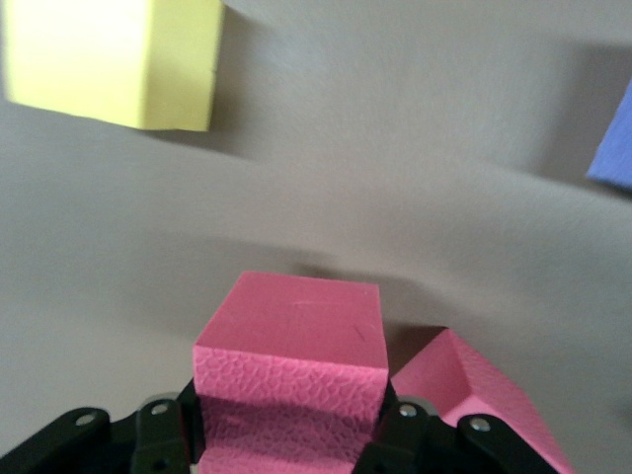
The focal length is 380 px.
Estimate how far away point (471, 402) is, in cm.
13.8
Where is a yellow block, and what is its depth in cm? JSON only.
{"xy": [130, 63], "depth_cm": 14.1}
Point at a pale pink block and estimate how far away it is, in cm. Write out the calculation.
Position in the image: (290, 364)
Edges: (195, 373), (387, 373)
Size in the image = 387 - 195 = 192 px
Real size ≈ 5.8 cm
Depth = focal length × real size / size in the image = 380 × 5.8 / 192 = 11.5 cm
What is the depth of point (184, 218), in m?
0.217
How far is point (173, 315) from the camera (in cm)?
23.5
